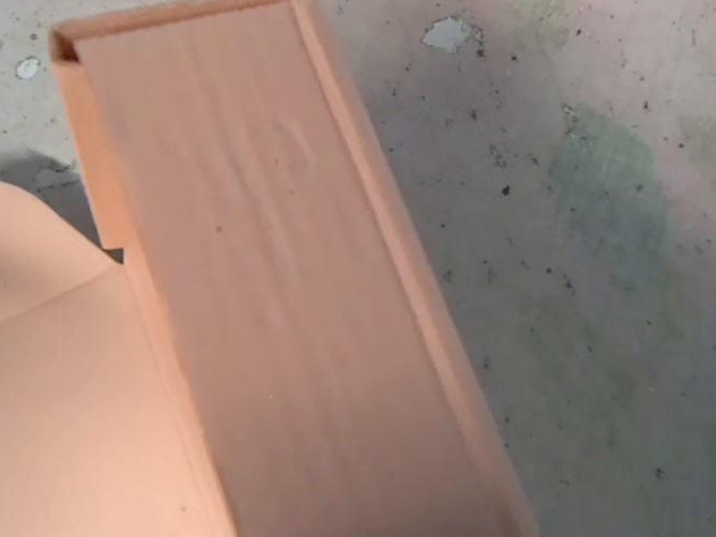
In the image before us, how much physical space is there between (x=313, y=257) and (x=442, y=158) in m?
0.115

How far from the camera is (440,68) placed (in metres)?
0.213

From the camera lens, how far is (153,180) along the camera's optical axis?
99 mm

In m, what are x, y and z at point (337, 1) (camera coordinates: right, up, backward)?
(-0.006, 0.078, -0.217)

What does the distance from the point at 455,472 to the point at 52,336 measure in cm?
14.9

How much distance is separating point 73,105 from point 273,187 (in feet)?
0.117

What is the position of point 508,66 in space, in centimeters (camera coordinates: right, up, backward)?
(4.6, 5.7, -21.1)

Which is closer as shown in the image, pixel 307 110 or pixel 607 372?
pixel 307 110

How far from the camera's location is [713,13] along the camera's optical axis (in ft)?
0.680

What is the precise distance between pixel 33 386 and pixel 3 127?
74mm

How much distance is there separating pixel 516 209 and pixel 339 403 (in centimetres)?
12.2

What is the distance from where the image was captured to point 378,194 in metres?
0.109

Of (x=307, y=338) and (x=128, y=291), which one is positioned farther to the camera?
(x=128, y=291)

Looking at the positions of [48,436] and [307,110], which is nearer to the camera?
[307,110]

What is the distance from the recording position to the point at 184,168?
0.101 metres

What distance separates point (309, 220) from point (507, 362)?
0.114 metres

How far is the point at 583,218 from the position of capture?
0.205 meters

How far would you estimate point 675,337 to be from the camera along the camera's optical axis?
7.86 inches

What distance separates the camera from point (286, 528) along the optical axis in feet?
0.307

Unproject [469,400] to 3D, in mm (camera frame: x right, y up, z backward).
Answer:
(16, -17, -104)

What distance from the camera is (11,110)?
22.3 centimetres
